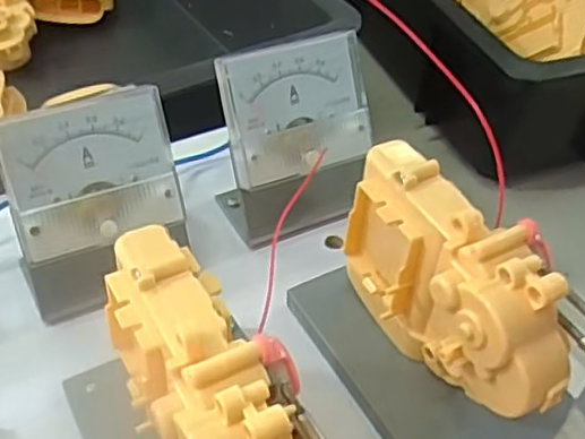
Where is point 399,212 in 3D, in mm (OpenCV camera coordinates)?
(37, -3, 253)

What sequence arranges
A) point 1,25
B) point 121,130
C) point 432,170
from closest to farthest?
point 432,170, point 121,130, point 1,25

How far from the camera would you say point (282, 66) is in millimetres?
311

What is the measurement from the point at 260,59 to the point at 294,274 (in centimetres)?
9.3

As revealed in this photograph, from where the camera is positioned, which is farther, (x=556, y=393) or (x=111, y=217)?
(x=111, y=217)

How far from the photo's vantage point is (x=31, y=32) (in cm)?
51.8

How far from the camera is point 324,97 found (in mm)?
323

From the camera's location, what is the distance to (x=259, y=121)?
31.0 centimetres

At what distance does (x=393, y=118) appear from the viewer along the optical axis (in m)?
0.517

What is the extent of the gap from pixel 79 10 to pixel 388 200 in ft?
1.281

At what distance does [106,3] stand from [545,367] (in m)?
0.453

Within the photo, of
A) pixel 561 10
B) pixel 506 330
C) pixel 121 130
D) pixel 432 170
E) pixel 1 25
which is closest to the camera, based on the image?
pixel 506 330

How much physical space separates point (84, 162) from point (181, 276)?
89mm

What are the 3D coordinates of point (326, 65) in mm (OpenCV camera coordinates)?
(15, -68, 320)

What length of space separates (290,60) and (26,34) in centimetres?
28.0

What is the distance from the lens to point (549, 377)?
8.77 inches

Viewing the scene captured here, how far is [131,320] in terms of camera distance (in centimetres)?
21.6

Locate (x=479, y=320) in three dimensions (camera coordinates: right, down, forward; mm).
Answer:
(57, 31, 222)

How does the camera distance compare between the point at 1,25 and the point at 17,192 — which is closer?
the point at 17,192

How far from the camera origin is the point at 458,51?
447 millimetres

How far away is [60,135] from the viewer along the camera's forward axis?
275 mm
